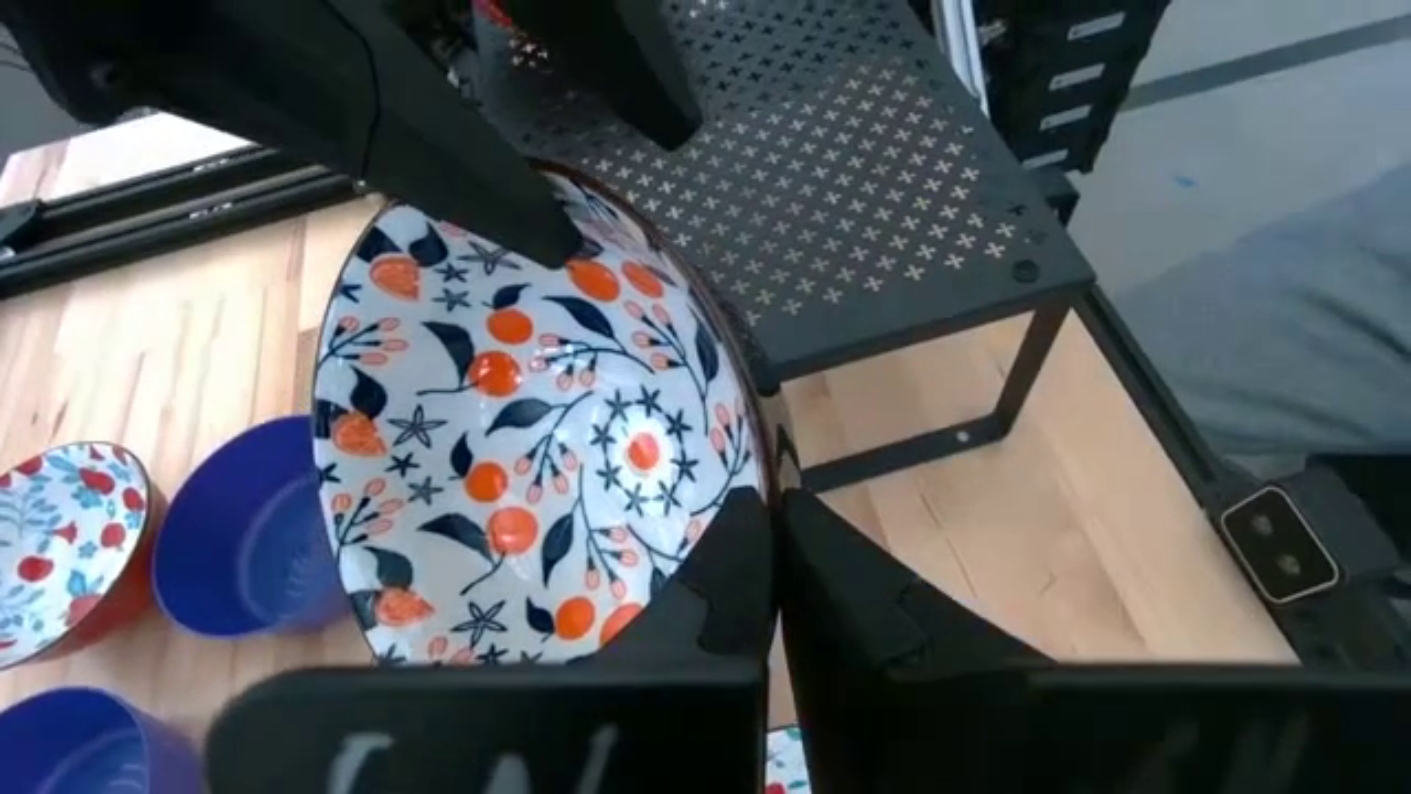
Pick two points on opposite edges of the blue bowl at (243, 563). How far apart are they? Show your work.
True span ≈ 10.1 cm
Edges: (221, 449), (258, 632)
Span in the image = √((258 − 221)² + (632 − 449)²) = 187 px
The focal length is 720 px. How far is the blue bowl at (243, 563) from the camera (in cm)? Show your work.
Depth = focal length × true span ÷ span in the image = 720 × 10.1 ÷ 187 = 38.9 cm
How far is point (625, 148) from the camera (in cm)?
32.7
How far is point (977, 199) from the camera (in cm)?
28.3
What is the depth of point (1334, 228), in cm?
54.9
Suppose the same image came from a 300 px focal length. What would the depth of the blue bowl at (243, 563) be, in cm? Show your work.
Depth = focal length × true span ÷ span in the image = 300 × 10.1 ÷ 187 = 16.2 cm
